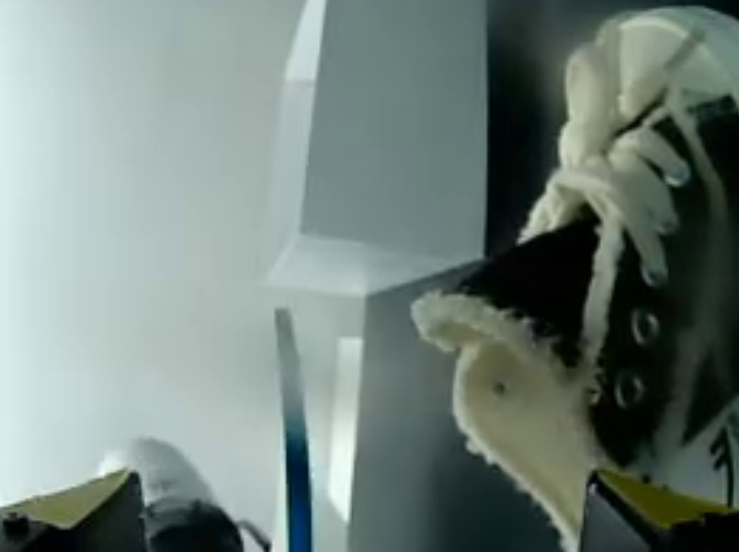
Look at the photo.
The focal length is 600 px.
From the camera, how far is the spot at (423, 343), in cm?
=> Approximately 56.0 centimeters
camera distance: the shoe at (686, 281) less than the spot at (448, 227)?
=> Yes
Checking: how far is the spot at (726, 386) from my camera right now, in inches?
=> Approximately 5.7 inches
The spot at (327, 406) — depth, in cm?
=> Approximately 162.7 centimeters
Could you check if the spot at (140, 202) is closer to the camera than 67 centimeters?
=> No
